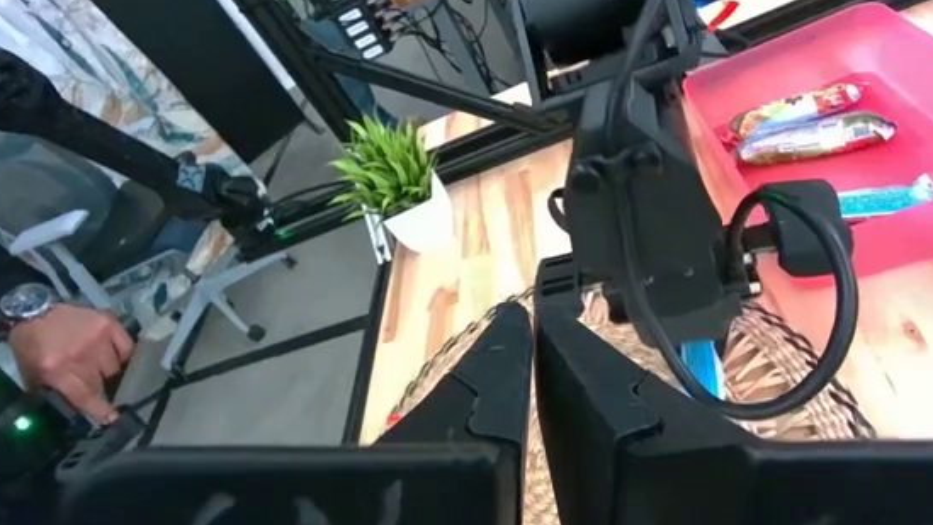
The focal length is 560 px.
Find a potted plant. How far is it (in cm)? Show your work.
Location: (386, 163)
Endpoints: (389, 127), (394, 237)
Apparent size = √((394 − 389)² + (237 − 127)²) = 110 px
True size ≈ 12.3 cm
Depth = focal length × true size ÷ apparent size = 560 × 12.3 ÷ 110 = 62.6 cm
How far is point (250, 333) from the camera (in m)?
2.14
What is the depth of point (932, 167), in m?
0.43
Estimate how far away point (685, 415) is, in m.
0.06
